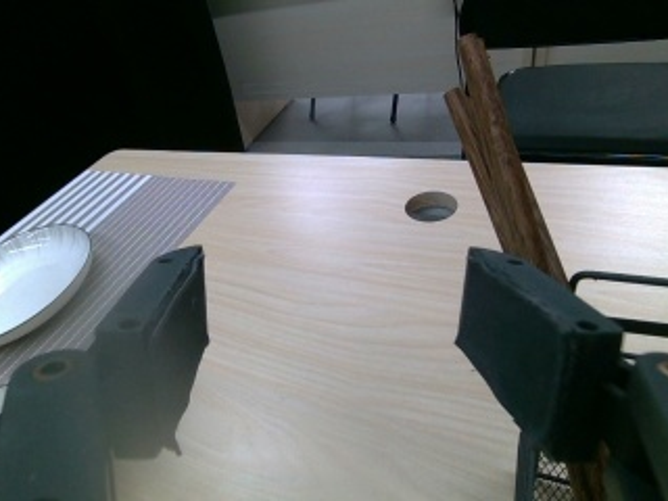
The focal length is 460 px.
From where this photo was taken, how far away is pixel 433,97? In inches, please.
approximately 82.5 inches
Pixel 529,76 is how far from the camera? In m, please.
approximately 1.105 meters
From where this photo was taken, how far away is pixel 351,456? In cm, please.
approximately 28.2 centimeters
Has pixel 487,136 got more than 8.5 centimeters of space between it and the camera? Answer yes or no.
yes
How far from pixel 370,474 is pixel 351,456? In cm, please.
approximately 1.6 centimeters
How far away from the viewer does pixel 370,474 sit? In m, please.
approximately 0.272 meters
